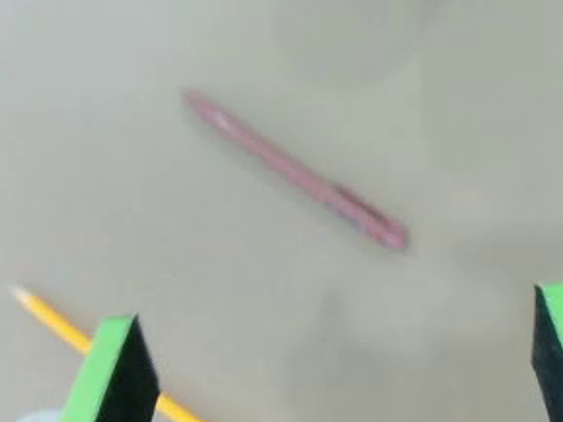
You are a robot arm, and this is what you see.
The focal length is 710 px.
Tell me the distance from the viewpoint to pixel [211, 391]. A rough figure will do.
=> 35 centimeters.
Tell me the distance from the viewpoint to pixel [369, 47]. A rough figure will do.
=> 34 centimeters.
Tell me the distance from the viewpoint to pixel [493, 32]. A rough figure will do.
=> 32 centimeters.
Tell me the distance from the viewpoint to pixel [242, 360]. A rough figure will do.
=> 35 centimeters.
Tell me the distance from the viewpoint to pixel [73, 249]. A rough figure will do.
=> 39 centimeters.
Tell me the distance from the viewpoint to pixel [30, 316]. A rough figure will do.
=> 40 centimeters.
